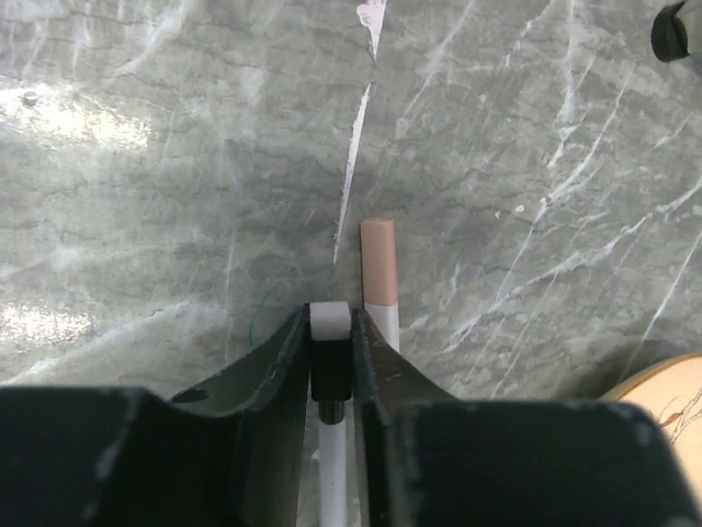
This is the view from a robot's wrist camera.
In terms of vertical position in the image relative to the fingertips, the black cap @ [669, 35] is further up.
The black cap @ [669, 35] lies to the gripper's right.
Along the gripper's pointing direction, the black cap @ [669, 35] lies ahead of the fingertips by 12.0cm.
